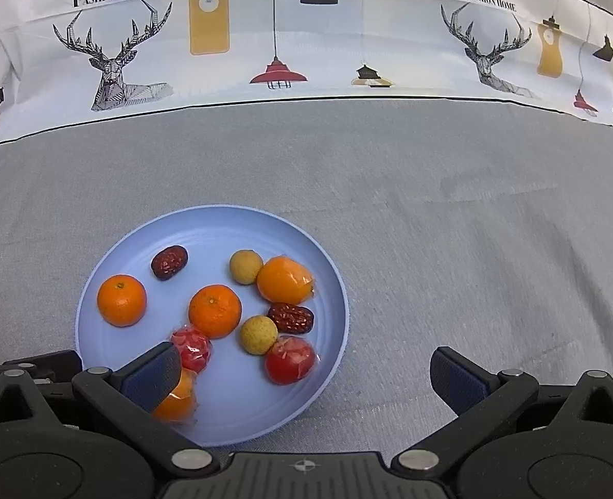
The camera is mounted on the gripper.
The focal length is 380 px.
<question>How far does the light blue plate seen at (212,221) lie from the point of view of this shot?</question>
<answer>Maybe 0.328 m.</answer>
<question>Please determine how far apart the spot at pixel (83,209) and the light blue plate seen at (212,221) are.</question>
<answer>I'd say 0.153 m.</answer>
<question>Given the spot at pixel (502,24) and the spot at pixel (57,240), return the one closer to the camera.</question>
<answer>The spot at pixel (57,240) is closer to the camera.</answer>
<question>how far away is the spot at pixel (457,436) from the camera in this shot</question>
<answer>0.062 m from the camera.</answer>
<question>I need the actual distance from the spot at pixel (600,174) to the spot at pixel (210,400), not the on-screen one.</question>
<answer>Around 0.591 m, point to point.</answer>
